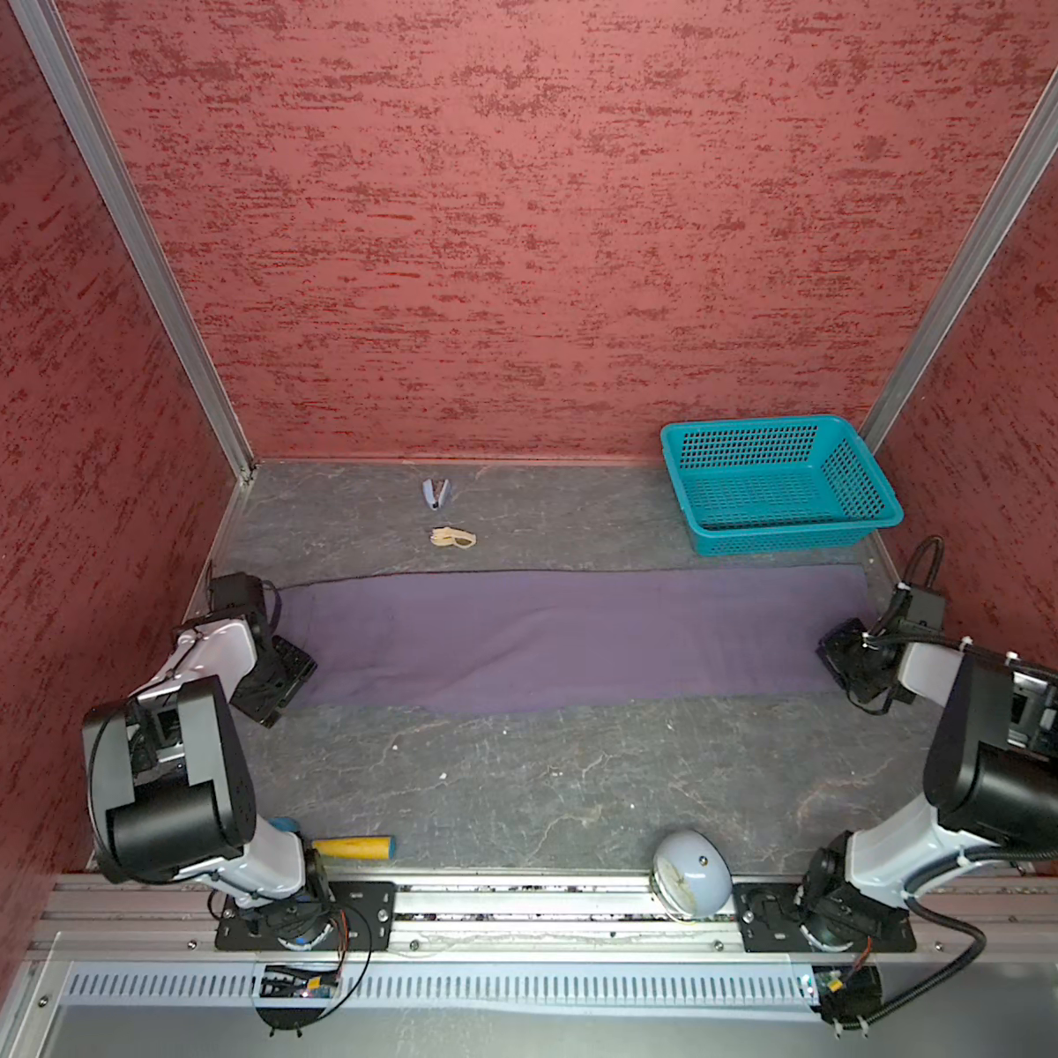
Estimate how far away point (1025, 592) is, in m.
0.85
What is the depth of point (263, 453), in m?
1.26
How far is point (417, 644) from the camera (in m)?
0.97
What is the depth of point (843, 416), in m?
1.18
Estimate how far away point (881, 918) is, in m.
0.66
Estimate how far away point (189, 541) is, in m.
1.09
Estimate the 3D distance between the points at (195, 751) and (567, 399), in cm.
85.6
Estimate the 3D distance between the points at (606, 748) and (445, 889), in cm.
27.3
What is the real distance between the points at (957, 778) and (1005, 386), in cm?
66.7
